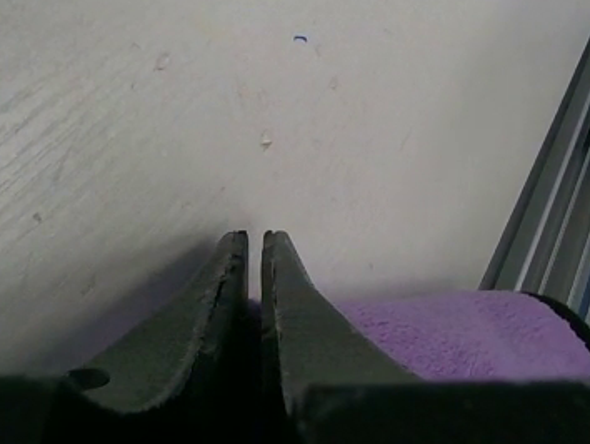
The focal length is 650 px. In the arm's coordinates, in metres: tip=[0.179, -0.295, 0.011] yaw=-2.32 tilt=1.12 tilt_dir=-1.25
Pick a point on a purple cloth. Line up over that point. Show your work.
Purple cloth: pixel (484, 333)
Going straight down, the gripper lands at: (233, 238)
Gap right in the image: about 0.063 m
Gap up in the image: about -0.028 m
Image right, in the arm's axes = (cos(yaw), sin(yaw)) = (cos(-2.32), sin(-2.32)) = (-0.681, -0.732)
Image up, in the arm's axes = (-sin(yaw), cos(yaw)) = (0.732, -0.681)
Move = gap right * image right + gap up * image up = 0.063 * (-0.681, -0.732) + (-0.028) * (0.732, -0.681) = (-0.063, -0.027) m
New position = tip + move = (0.179, -0.295) + (-0.063, -0.027) = (0.116, -0.322) m
Distance to move = sqrt((-0.063)^2 + (-0.027)^2) = 0.069 m
Already lined up (within 0.02 m)? 0.069 >= 0.02, so no
